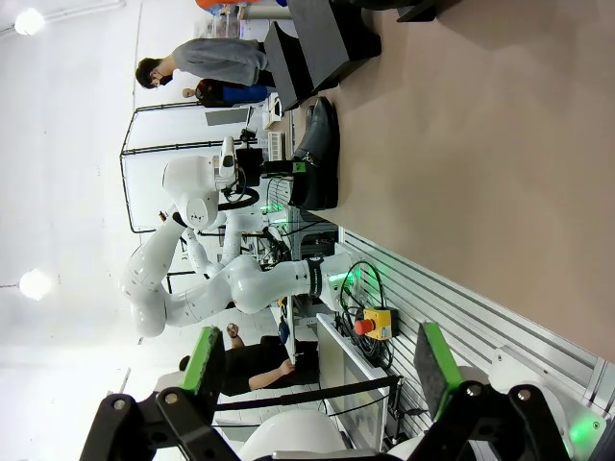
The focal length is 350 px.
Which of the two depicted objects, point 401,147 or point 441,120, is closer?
point 441,120

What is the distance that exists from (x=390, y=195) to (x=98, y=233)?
5.204 metres

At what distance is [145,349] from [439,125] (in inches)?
181.59

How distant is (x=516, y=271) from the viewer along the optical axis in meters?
0.308

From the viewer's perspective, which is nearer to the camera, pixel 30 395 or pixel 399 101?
pixel 399 101

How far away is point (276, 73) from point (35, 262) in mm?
5393

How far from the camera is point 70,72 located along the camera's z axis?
13.907ft

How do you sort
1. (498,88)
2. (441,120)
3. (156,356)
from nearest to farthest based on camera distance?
(498,88), (441,120), (156,356)

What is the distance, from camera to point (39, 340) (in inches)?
148.51

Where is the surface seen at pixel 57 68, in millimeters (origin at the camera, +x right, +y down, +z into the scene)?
(-4145, -2791, 4151)

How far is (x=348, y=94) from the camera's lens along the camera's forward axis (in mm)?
699

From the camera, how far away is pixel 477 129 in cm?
34.6

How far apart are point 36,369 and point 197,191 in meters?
4.303

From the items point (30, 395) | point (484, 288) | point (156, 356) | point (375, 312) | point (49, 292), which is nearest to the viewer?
point (484, 288)

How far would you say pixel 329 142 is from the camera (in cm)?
77.6

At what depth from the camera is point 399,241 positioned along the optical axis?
55.2cm

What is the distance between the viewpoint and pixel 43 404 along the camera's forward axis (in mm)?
2609

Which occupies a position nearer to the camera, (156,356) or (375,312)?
(375,312)

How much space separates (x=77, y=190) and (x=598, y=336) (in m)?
5.724

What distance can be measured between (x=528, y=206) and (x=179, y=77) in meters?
5.690

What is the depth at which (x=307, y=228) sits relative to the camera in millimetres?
2236

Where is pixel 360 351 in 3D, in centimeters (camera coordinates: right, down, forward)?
(16.4, 35.7, 105.0)

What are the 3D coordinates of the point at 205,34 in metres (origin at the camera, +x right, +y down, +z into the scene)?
(-1.719, -3.384, 4.906)
